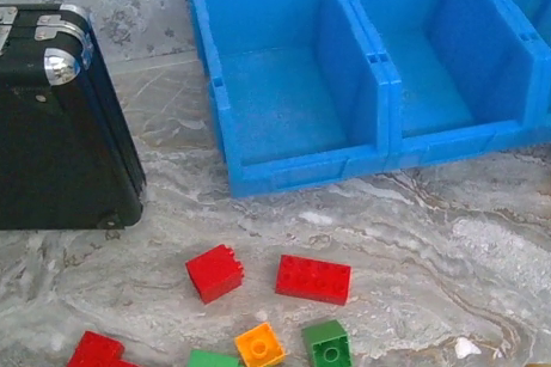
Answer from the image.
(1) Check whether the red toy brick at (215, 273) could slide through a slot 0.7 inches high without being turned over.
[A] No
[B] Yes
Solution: A
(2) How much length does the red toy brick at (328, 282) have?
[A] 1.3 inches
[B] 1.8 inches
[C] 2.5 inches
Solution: C
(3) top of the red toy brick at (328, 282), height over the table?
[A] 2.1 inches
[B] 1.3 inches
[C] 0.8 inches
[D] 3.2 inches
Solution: C
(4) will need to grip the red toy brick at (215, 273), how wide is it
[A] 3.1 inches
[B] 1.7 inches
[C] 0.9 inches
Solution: B
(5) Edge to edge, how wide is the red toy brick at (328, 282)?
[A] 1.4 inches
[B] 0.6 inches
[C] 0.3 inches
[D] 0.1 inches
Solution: A
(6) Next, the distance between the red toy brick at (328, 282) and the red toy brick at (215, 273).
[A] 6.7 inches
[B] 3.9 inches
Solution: B
